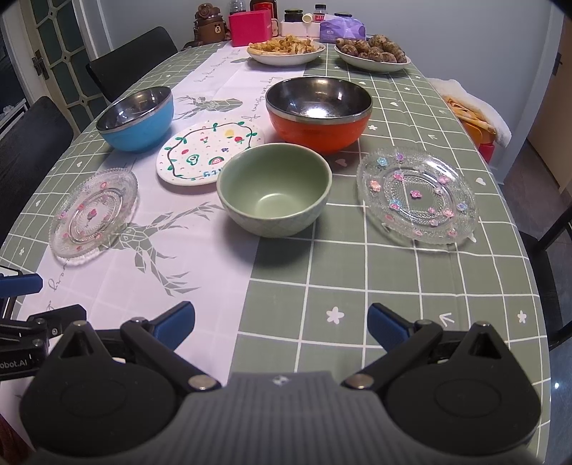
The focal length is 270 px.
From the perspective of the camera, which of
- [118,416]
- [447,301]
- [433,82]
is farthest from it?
[433,82]

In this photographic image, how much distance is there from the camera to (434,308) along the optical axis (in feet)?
0.664

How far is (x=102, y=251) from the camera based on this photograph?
258 millimetres

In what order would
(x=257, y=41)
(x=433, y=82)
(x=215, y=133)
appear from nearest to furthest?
(x=215, y=133), (x=257, y=41), (x=433, y=82)

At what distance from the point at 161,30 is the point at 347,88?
2.966 feet

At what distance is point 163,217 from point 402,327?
0.267m

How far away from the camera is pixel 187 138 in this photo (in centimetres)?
35.9

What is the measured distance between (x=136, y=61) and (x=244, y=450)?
3.212 feet

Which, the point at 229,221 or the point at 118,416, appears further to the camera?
the point at 229,221

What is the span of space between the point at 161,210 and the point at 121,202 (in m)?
0.070

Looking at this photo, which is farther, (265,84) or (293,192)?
(265,84)

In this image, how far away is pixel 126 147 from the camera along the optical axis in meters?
0.330

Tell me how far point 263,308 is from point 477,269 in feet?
0.708

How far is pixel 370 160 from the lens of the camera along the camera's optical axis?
1.016 ft

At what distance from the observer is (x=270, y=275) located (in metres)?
0.232

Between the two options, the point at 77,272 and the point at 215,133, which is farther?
the point at 215,133

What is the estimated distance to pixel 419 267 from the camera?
8.94 inches

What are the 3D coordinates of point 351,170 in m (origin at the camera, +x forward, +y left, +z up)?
(0.307, -0.083, 0.084)

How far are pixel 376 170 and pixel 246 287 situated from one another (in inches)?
8.09

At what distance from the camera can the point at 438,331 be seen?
0.077 metres

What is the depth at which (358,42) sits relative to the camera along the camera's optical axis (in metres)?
0.487

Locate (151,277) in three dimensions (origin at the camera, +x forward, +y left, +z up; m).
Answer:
(0.236, 0.127, -0.036)

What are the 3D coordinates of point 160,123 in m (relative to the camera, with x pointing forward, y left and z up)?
(0.333, 0.177, 0.169)
